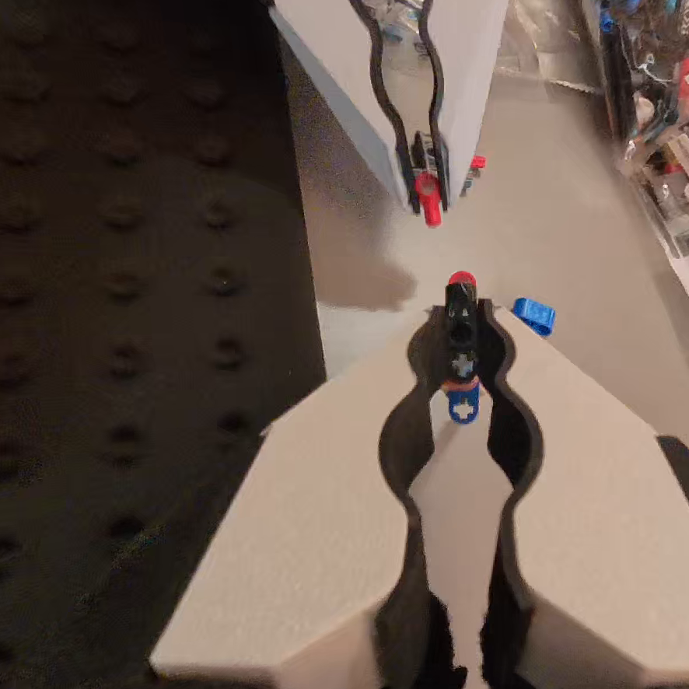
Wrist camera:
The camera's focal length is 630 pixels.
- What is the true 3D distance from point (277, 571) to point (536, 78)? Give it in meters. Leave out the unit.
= 0.261
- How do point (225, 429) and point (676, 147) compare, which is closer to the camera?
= point (225, 429)
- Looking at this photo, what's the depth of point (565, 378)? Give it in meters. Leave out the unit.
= 0.101
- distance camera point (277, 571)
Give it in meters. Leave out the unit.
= 0.075
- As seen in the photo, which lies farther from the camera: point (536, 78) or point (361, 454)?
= point (536, 78)
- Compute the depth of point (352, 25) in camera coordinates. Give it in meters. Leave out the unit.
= 0.168
